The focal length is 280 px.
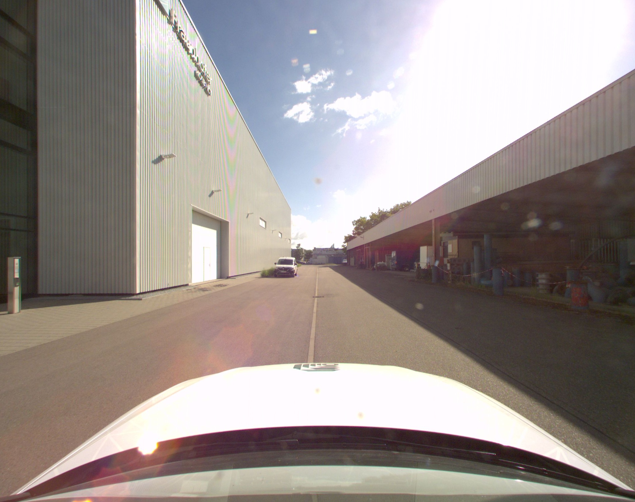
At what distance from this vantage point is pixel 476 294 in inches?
422

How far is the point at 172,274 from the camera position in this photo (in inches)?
512

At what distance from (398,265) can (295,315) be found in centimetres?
2429

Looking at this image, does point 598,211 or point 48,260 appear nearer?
point 48,260

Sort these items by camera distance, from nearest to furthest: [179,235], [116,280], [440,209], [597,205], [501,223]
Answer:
1. [116,280]
2. [179,235]
3. [440,209]
4. [597,205]
5. [501,223]

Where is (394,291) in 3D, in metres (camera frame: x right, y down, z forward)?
(3.48, 1.81, 12.60)

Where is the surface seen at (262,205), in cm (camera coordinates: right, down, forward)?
(-689, -563, 3477)

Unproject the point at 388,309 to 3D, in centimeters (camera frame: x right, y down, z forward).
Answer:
(207, 172, 810)

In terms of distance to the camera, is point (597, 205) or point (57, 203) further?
point (597, 205)

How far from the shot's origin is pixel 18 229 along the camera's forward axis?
10488 mm

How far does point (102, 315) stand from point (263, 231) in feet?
91.6

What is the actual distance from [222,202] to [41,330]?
15378mm

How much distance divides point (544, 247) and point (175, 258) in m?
22.5

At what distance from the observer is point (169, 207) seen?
12.9 m

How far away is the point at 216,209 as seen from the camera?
18880mm

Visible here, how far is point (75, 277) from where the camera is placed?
10377mm

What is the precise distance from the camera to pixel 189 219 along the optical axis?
14891 mm

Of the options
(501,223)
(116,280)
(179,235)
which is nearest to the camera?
(116,280)

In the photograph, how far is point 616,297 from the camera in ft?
25.4

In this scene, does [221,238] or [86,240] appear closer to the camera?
[86,240]

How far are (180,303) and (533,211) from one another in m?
24.1

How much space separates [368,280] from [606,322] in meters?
13.5

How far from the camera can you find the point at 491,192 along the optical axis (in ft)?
39.1
